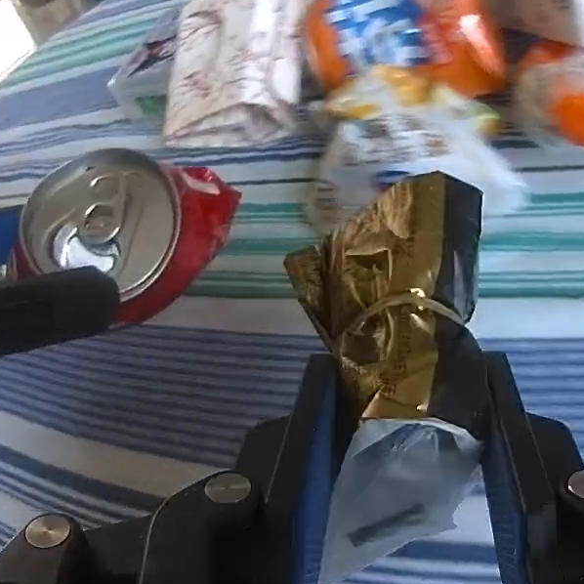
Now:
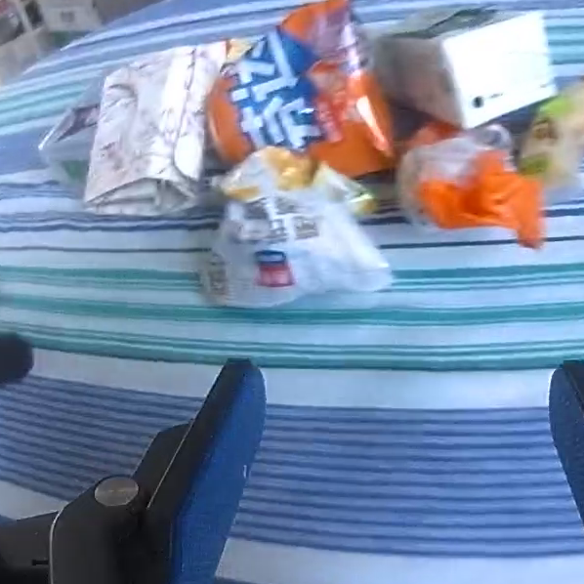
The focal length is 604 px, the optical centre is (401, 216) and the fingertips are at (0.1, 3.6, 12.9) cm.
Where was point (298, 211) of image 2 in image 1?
[424, 128]
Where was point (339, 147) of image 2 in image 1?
[446, 69]
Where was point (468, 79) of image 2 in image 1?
out of view
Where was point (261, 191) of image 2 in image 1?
[380, 109]
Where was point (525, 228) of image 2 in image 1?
out of view
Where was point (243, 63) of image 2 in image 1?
out of view
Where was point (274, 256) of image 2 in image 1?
[398, 176]
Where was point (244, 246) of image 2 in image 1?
[362, 168]
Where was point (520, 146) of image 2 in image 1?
out of view
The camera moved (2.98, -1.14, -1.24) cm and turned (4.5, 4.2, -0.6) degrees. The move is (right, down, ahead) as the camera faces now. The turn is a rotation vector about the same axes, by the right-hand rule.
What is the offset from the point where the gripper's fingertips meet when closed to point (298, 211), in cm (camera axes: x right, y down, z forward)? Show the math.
Match in image 1: (424, 128)
Lens distortion: small
With the camera's turn undone = (424, 128) rotated by (-4.5, -4.2, 0.6) degrees = (380, 176)
Parallax in x = 380 - 298 = 82 px
Pixels from centre = 380 - 401 = -21 px
Depth = (focal length * move right - pixels from centre * move ahead) / parallax = (604 * 2.98 - (-21) * (-1.24)) / 82 = (1799.92 - 26.04) / 82 = 1773.88 / 82 = 21.6 cm
Right of the camera = (x - centre x) * depth / focal length = (298 - 401) * 21.6 / 604 = -3.7 cm
Down from the camera = (y - centre y) * depth / focal length = (211 - 216) * 21.6 / 604 = -0.2 cm
From the fingertips = (right, down, depth) - fingertips = (-3.7, -0.2, 21.6) - (0.1, 3.6, 12.9) = (-3.8, -3.8, 8.7) cm
Is that point where the fingertips would close? no
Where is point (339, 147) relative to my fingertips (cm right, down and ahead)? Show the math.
Match in image 1: (446, 69)
Lens distortion: small
With the camera's turn undone = (446, 69) rotated by (-4.5, -4.2, 0.6) degrees = (403, 119)
Parallax in x = 403 - 339 = 64 px
Pixels from centre = 403 - 401 = 2 px
Depth = (focal length * move right - pixels from centre * move ahead) / parallax = (604 * 2.98 - 2 * (-1.24)) / 64 = (1799.92 - (-2.48)) / 64 = 1802.4 / 64 = 28.2 cm
Right of the camera = (x - centre x) * depth / focal length = (339 - 401) * 28.2 / 604 = -2.9 cm
Down from the camera = (y - centre y) * depth / focal length = (147 - 216) * 28.2 / 604 = -3.2 cm
From the fingertips = (right, down, depth) - fingertips = (-2.9, -3.2, 28.2) - (0.1, 3.6, 12.9) = (-3.0, -6.8, 15.3) cm
Is that point where the fingertips would close? no
